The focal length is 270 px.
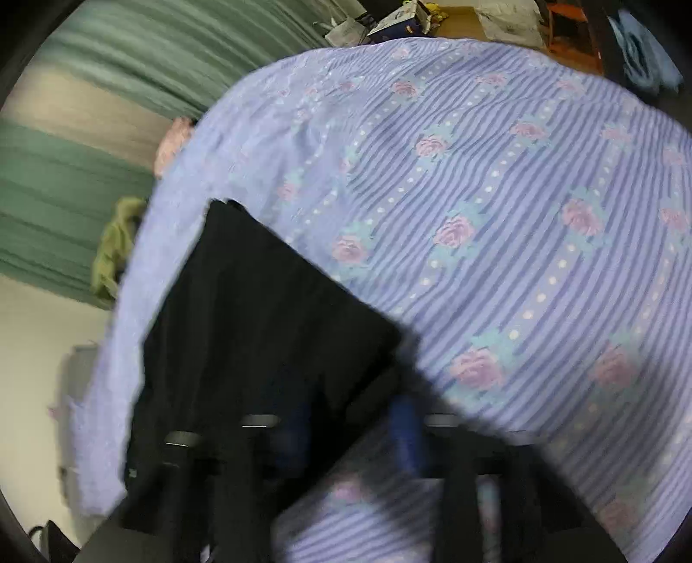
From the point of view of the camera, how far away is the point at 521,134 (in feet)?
0.330

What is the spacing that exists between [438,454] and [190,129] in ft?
5.933

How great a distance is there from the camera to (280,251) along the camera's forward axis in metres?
0.173

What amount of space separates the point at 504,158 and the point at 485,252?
2.17 inches

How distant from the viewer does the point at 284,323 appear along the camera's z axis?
14.6cm

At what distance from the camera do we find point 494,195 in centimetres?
10.3

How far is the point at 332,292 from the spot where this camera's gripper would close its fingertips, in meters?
0.041

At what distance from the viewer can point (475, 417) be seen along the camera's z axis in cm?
8.4

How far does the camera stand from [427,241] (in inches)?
4.59

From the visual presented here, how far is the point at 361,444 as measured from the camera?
0.105 meters

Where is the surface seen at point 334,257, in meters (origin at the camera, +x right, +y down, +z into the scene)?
(-0.009, -0.023, 0.145)

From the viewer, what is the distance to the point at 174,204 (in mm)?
438

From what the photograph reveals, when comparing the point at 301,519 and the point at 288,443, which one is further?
the point at 301,519

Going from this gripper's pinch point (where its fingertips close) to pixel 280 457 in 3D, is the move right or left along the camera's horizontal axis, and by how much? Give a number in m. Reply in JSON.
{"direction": "left", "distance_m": 0.022}

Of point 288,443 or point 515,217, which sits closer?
point 288,443

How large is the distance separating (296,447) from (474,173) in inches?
5.45

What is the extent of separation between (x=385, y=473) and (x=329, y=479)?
0.102 feet

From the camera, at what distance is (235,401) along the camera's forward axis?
0.506ft

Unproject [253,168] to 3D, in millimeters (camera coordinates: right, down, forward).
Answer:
(-104, -139, 247)

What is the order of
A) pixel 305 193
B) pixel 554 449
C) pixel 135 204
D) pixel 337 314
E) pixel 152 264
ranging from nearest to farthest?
pixel 554 449 < pixel 337 314 < pixel 305 193 < pixel 152 264 < pixel 135 204

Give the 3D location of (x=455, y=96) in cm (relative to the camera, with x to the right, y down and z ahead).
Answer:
(7.0, -13.5, 13.0)

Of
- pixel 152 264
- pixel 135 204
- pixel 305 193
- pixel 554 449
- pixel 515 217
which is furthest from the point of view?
pixel 135 204

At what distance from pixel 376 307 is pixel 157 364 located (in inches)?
10.22

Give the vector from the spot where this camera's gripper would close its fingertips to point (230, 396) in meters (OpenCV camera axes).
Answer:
(-0.081, 0.028, 0.028)

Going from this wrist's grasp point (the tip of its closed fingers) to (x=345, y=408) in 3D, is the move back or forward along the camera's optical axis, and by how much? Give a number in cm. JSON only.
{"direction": "back", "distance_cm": 2.3}

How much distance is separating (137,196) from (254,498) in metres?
2.214
